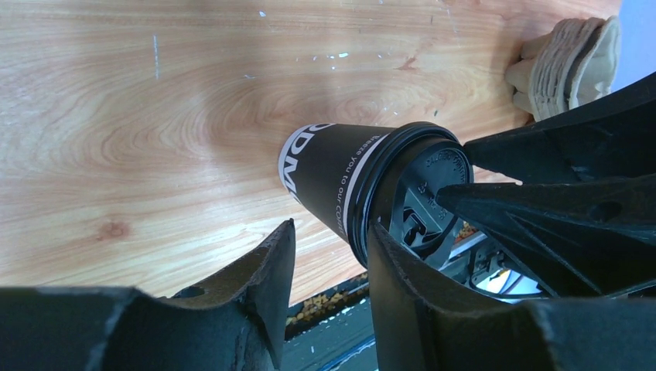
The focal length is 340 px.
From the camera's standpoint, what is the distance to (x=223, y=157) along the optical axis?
225 millimetres

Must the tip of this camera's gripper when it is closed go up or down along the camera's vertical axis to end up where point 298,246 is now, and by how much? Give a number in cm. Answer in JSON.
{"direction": "down", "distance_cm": 3.2}

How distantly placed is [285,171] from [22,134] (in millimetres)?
141

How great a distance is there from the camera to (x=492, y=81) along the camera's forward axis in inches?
15.35

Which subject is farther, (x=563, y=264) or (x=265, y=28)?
(x=265, y=28)

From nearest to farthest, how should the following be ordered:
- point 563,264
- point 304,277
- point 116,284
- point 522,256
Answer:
1. point 563,264
2. point 522,256
3. point 116,284
4. point 304,277

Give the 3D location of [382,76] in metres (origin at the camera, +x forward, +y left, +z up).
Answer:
(0.288, -0.042, 0.096)

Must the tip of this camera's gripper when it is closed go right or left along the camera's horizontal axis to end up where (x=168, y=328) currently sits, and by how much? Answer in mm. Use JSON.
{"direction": "left", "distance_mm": 18}

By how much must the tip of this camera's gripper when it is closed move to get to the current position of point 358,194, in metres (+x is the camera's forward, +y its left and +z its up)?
(0.012, -0.013, 0.015)

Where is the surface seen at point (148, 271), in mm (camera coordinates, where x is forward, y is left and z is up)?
(217, 121, -54)

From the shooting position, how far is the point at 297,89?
0.243m

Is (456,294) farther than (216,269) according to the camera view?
No

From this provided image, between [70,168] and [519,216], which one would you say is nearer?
[519,216]

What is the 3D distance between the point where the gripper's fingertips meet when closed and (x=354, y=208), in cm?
2.0

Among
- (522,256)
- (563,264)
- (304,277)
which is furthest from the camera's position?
(304,277)

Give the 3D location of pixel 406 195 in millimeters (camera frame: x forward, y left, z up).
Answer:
(166, -36, -3)

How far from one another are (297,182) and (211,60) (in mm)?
92

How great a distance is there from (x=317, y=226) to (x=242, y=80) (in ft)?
0.446

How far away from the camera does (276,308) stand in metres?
0.096

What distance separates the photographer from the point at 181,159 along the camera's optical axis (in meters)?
0.209

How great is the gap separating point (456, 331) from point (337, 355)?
356 millimetres

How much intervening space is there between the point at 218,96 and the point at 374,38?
137mm

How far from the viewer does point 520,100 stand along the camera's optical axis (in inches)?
16.48

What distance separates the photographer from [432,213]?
0.181 meters

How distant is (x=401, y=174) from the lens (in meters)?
0.160

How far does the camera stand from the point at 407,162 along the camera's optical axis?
0.528 ft

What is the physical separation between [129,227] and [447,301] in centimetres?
20.0
